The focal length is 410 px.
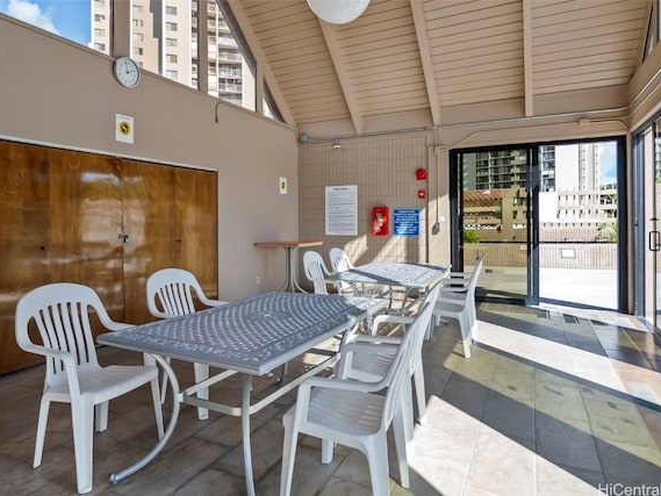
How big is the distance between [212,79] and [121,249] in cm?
272

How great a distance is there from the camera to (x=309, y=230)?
7.62m

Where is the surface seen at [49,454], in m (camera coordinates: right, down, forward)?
(-1.54, 1.13, 2.20)

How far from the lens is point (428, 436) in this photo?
7.96 feet

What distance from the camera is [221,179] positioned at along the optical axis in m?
5.73

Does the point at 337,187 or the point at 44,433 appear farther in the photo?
the point at 337,187

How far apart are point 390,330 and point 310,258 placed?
4.13 feet

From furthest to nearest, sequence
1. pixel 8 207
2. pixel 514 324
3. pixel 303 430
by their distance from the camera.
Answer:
pixel 514 324, pixel 8 207, pixel 303 430

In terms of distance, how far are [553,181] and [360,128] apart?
3.22 metres

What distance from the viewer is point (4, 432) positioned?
2449mm

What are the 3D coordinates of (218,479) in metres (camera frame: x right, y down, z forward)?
(-0.55, 1.13, 1.99)

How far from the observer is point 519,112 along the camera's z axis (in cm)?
610

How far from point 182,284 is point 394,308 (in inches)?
129

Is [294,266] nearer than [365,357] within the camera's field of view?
No

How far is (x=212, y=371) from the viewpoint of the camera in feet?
11.8

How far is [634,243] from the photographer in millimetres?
5448

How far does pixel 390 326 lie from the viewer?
16.3ft

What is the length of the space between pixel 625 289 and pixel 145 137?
6.43 meters

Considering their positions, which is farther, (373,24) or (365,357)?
(373,24)

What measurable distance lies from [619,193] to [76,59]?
6676mm

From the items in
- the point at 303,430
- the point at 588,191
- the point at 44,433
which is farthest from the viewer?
the point at 588,191

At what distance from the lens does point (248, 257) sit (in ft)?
20.5

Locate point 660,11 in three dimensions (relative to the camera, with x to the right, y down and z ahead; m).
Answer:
(3.56, -2.56, 4.49)
